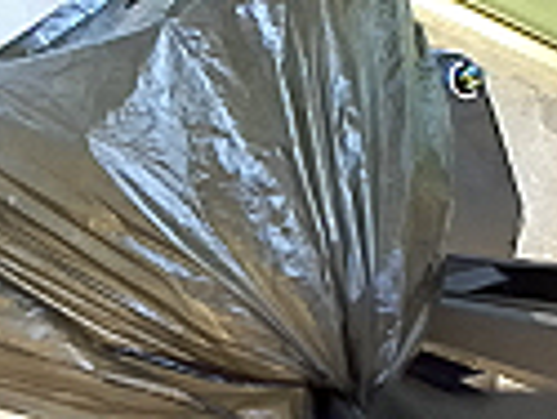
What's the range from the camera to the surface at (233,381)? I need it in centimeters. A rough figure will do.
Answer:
13
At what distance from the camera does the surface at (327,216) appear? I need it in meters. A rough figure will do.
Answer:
0.13
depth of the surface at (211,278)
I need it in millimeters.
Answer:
124
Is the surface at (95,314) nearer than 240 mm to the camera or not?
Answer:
yes
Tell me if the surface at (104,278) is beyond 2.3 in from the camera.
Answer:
yes
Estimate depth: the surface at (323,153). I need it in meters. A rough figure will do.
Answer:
0.13
